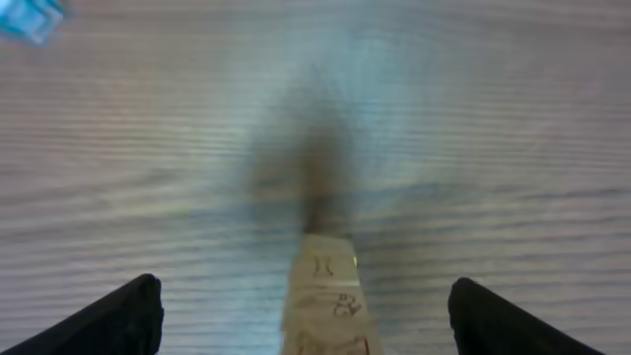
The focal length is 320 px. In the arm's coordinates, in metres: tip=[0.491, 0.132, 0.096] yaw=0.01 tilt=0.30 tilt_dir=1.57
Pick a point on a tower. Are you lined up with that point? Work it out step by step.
Tower: pixel (325, 306)
Going straight down, the gripper lands at: (312, 214)
Error right in the image ≈ 0.005 m
Error up in the image ≈ -0.015 m
Image right, in the arm's axes = (cos(yaw), sin(yaw)) = (cos(0.01), sin(0.01)) = (1.000, 0.010)
Image up, in the arm's axes = (-sin(yaw), cos(yaw)) = (-0.010, 1.000)
Move = error right × image right + error up × image up = 0.005 × (1.000, 0.010) + (-0.015) × (-0.010, 1.000) = (0.005, -0.015) m
New position = tip + move = (0.491, 0.132) + (0.005, -0.015) = (0.496, 0.117) m
Length of the move = √(0.005² + (-0.015)²) = 0.016 m
Lined up (within 0.02 m)? 0.016 < 0.02, so yes
